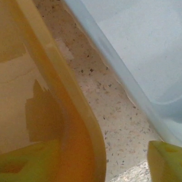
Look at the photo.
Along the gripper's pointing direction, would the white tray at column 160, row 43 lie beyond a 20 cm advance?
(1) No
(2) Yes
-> 1
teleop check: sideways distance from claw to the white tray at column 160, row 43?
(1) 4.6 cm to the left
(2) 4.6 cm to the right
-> 2
